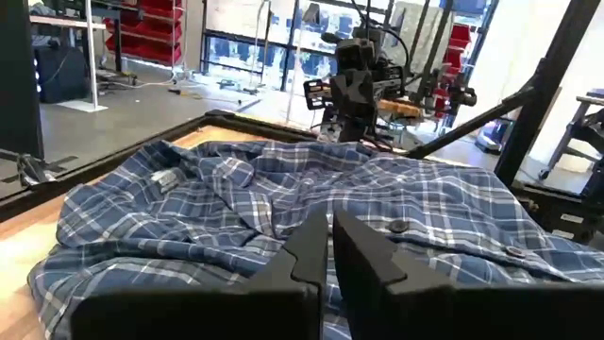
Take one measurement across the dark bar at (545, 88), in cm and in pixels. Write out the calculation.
Real span ≈ 4.6 cm
Endpoints: (533, 83), (554, 93)
Apparent span = √((554 − 533)² + (93 − 83)²) = 23 px
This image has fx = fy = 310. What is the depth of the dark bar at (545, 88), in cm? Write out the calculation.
Depth = focal length × real span / apparent span = 310 × 4.6 / 23 = 62.0 cm
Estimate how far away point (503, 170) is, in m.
0.690
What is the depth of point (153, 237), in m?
0.305
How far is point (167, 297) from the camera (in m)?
0.034
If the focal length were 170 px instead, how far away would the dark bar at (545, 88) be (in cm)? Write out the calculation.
Depth = focal length × real span / apparent span = 170 × 4.6 / 23 = 34.0 cm
